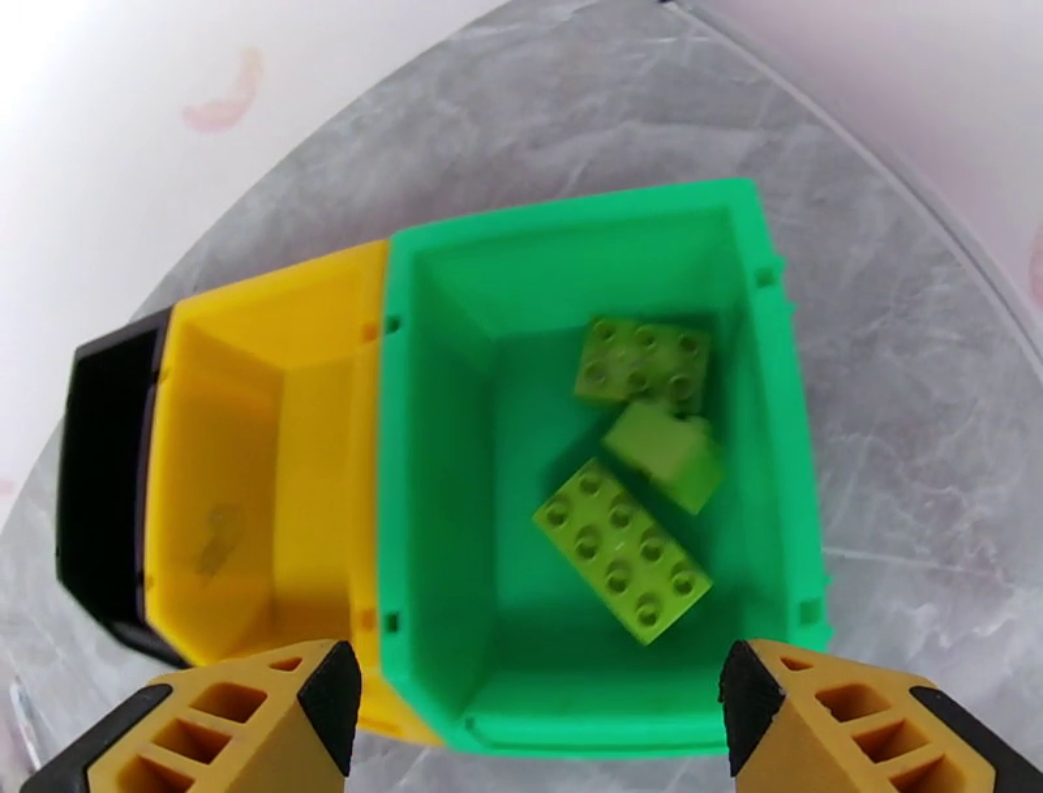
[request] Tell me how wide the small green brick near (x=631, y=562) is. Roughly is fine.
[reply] Around 3 centimeters across.
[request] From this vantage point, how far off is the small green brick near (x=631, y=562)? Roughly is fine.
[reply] Roughly 18 centimeters.
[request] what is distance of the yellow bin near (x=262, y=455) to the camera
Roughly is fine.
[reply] Roughly 25 centimeters from the viewpoint.
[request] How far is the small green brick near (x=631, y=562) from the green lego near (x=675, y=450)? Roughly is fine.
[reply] About 4 centimeters apart.
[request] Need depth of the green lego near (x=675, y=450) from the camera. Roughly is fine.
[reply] About 18 centimeters from the camera.
